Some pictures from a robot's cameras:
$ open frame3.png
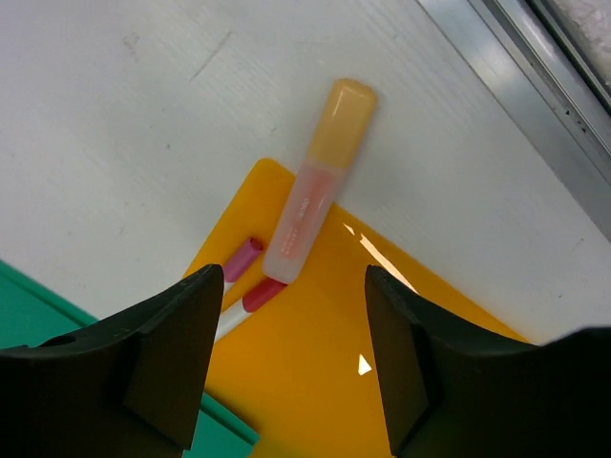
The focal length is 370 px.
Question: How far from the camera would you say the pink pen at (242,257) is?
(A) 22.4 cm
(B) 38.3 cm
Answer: A

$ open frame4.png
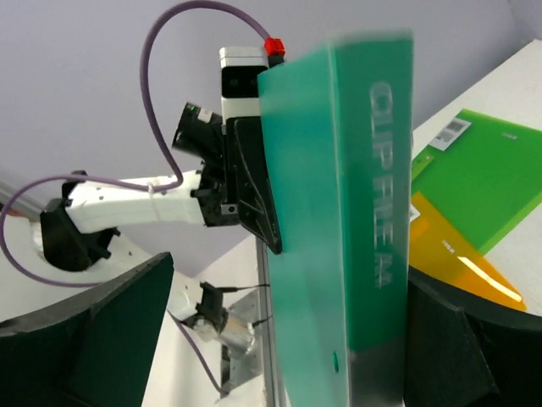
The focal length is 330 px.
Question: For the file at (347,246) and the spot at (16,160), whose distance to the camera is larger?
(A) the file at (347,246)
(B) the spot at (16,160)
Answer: B

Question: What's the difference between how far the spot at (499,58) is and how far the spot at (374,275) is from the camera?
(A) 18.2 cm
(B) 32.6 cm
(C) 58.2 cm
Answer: C

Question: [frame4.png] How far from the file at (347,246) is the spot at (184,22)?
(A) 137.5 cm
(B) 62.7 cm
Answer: B

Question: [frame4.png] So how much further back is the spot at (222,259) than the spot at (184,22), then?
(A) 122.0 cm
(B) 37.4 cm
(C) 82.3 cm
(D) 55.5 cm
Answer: B

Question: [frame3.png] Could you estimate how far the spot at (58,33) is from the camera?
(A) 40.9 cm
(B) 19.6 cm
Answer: B

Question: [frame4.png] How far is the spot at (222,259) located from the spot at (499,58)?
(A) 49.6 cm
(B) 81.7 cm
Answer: B

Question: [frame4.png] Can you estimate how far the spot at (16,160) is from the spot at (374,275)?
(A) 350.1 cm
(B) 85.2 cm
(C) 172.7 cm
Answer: B

